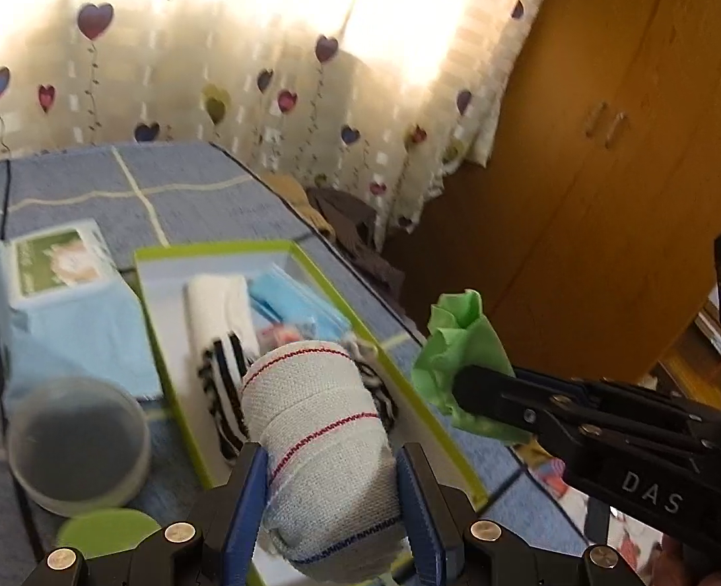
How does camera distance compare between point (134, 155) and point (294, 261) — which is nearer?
point (294, 261)

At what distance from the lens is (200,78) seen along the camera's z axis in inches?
23.68

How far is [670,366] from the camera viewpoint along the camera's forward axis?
3.261 ft

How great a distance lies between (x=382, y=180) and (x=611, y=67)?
65.5cm

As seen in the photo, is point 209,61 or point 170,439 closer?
point 170,439

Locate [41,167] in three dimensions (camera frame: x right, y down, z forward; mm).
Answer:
(-410, -186, 397)

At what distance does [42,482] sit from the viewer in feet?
0.371

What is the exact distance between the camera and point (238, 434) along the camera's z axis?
205 mm

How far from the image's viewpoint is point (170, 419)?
221 millimetres

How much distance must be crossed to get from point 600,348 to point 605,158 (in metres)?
0.436

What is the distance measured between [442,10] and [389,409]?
0.884m

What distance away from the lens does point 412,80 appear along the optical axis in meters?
0.836

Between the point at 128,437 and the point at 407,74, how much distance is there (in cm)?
90.4

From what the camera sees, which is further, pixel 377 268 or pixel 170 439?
pixel 377 268

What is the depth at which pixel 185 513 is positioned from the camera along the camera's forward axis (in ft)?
0.591

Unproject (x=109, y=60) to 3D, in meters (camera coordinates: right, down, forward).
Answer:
(-0.377, -0.389, 0.475)

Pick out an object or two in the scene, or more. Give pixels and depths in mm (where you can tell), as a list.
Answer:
- green-rimmed tray [172, 396]: 209 mm
- green cloth [452, 336]: 163 mm
- clear round tub [78, 443]
- white rolled cloth [323, 437]: 111 mm

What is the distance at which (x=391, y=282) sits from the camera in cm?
98.0
